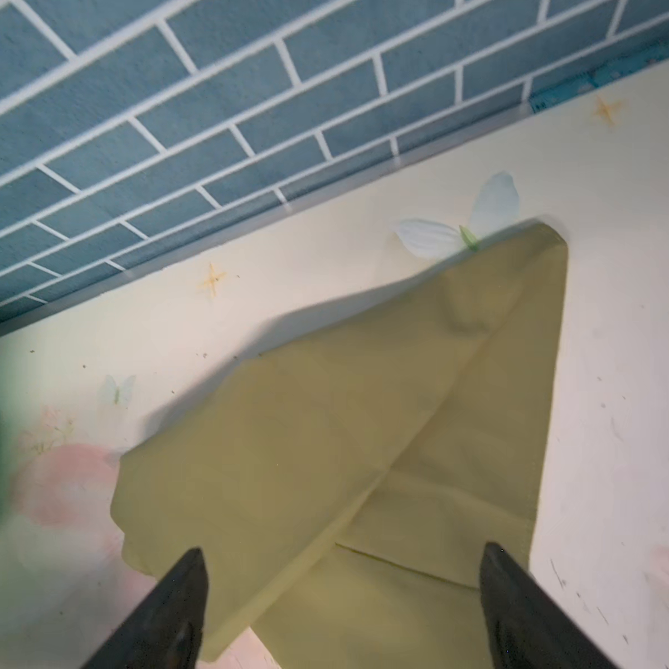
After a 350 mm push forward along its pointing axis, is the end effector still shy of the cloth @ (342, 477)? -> No
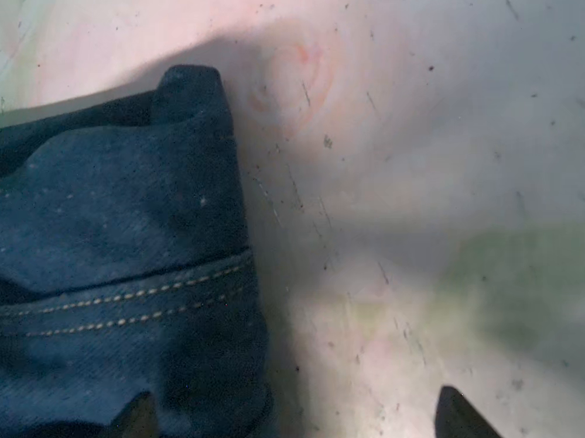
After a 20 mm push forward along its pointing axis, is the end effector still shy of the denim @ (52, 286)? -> Yes
